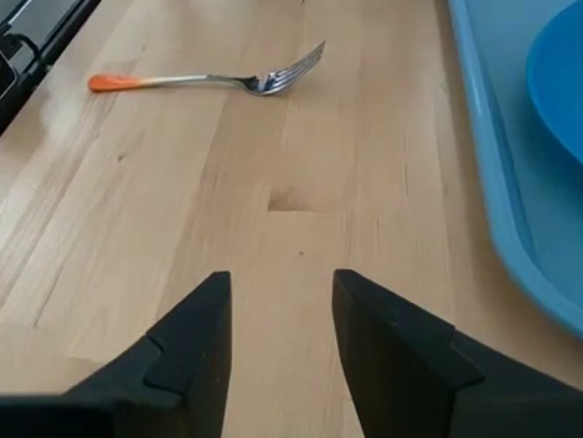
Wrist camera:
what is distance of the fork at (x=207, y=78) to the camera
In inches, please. The depth is 14.1 in.
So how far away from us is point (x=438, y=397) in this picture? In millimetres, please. Point (x=438, y=397) sits about 66 mm away.
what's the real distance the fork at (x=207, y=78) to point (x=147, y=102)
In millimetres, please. It's about 49 mm.
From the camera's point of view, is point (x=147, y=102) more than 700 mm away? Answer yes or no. no
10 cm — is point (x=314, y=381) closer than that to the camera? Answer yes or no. no
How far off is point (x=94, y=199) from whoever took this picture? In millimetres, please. Approximately 291 mm.
